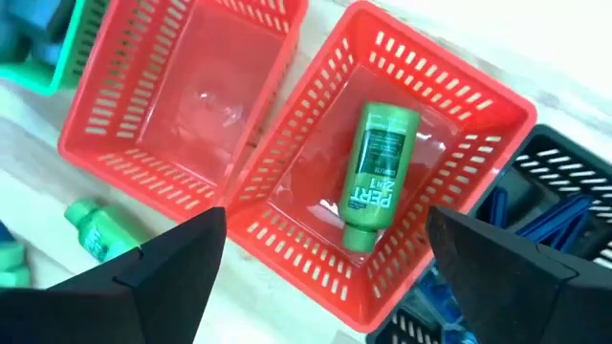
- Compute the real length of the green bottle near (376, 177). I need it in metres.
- ~0.097 m.
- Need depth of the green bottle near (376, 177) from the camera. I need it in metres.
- ~0.197 m.
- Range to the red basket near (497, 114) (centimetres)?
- ~17.3 cm.
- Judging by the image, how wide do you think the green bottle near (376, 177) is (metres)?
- ~0.036 m.
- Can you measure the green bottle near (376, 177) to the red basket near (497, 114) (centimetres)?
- ~7.6 cm.
